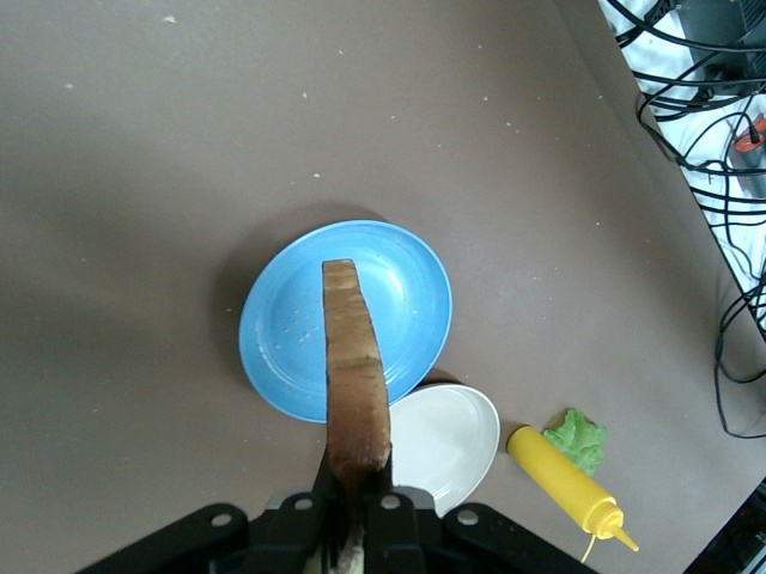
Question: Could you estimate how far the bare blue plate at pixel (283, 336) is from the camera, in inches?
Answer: 16.1 inches

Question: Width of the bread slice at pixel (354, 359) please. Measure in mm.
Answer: 17 millimetres

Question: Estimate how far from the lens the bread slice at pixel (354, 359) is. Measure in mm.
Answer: 145 millimetres

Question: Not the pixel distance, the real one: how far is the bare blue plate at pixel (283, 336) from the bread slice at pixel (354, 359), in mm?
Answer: 276 millimetres

